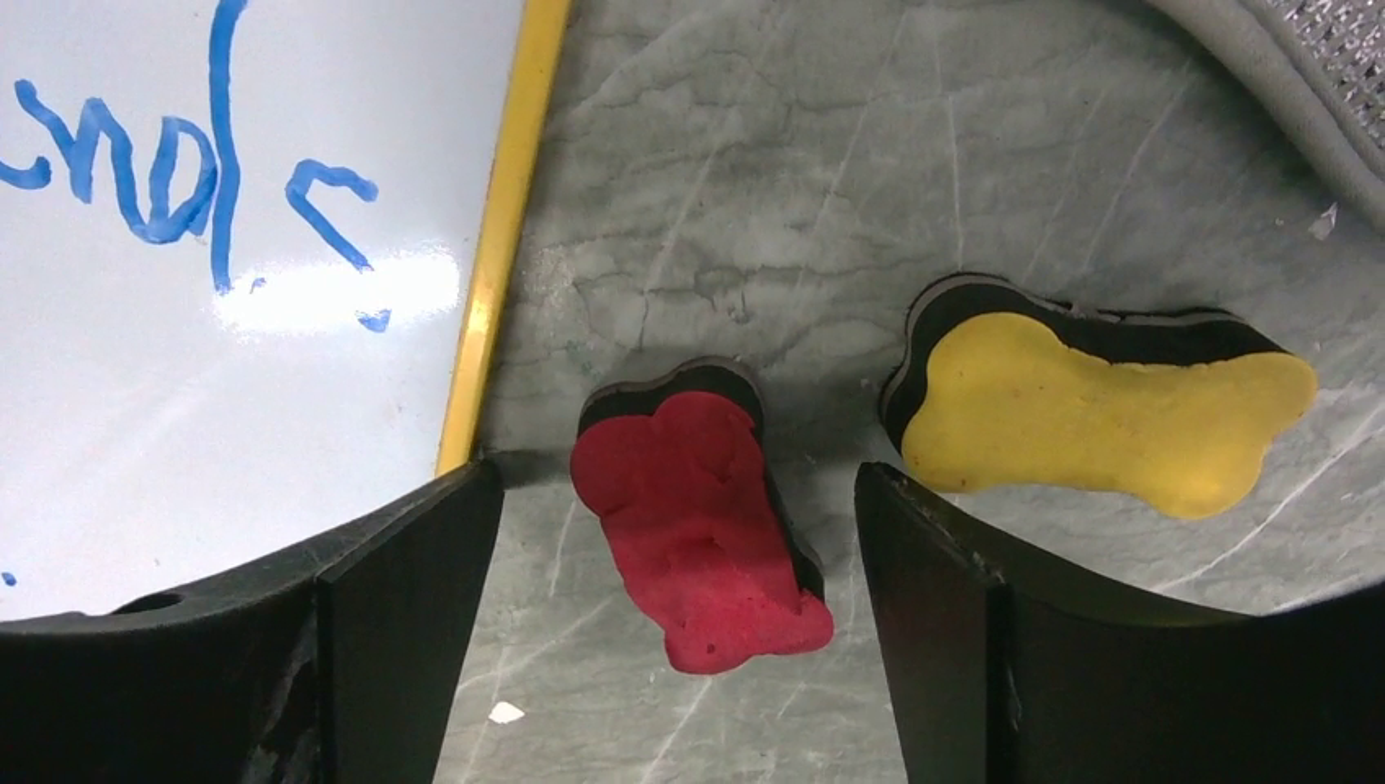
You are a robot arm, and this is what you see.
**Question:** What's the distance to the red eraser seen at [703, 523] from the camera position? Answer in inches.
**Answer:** 5.1

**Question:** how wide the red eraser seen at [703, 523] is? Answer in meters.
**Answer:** 0.033

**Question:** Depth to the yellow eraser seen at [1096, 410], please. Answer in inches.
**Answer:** 5.0

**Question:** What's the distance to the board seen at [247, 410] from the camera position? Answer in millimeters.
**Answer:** 138

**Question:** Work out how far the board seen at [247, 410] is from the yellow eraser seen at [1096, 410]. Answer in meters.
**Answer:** 0.161

